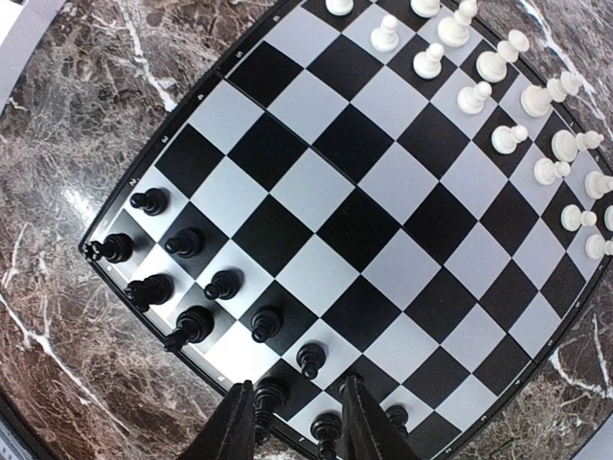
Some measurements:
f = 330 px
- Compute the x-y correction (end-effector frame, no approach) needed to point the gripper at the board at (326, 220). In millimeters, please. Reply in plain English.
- The in-plane displacement between the gripper axis and the board at (326, 220) amounts to 14 millimeters right and 20 millimeters up.
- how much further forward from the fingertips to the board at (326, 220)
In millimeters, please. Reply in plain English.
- Along the gripper's pointing direction, the board at (326, 220) lies ahead of the fingertips by 91 millimeters.
